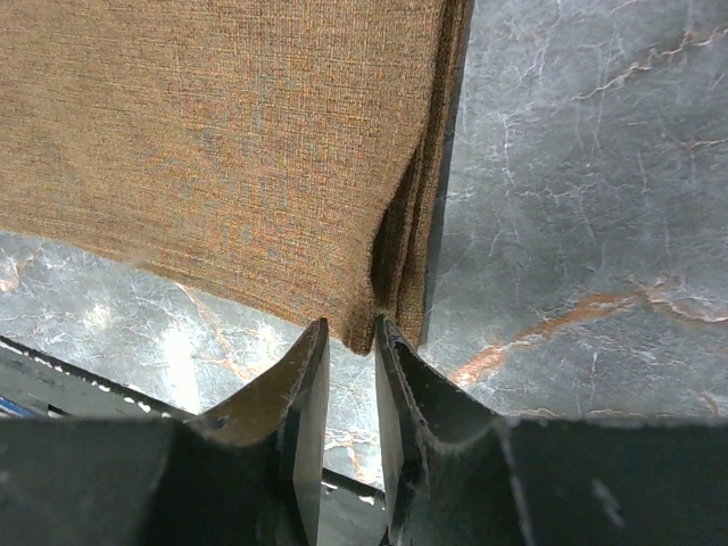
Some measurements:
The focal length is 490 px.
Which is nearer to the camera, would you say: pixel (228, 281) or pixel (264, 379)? Pixel (264, 379) is nearer.
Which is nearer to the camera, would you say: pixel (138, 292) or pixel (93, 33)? Pixel (93, 33) is nearer.
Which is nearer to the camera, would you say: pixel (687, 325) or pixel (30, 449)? Pixel (30, 449) is nearer.
